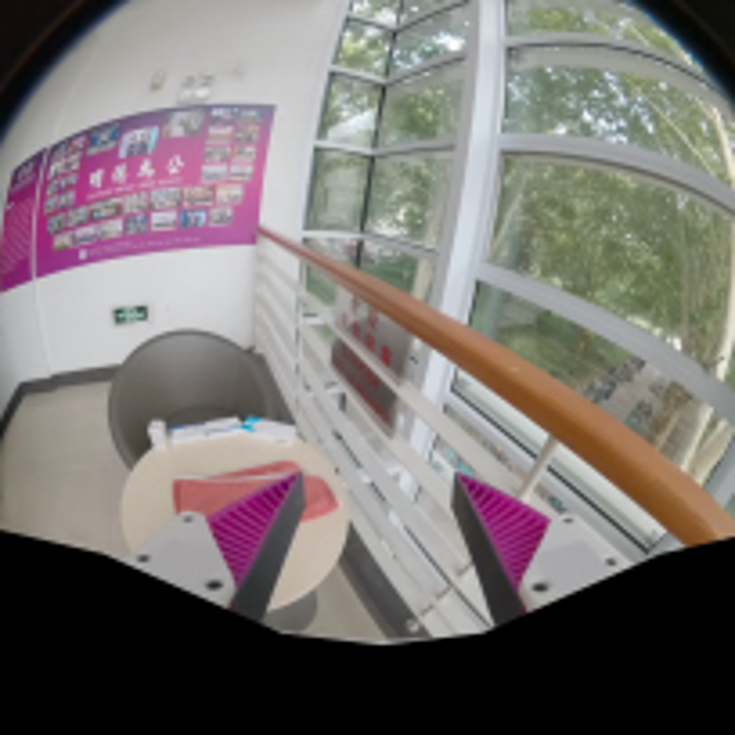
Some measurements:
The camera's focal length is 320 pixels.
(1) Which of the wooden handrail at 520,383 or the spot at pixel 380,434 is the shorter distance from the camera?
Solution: The closer one is the wooden handrail at 520,383.
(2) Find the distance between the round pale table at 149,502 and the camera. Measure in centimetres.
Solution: It's about 57.5 centimetres away.
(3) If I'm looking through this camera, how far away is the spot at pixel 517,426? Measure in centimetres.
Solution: Roughly 174.2 centimetres from the viewpoint.
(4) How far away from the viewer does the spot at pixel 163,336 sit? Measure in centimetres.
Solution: Somewhere near 124.5 centimetres.
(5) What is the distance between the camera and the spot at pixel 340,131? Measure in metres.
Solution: Close to 2.127 metres.
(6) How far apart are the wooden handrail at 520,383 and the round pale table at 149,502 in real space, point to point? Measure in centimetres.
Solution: Roughly 83.2 centimetres in a straight line.
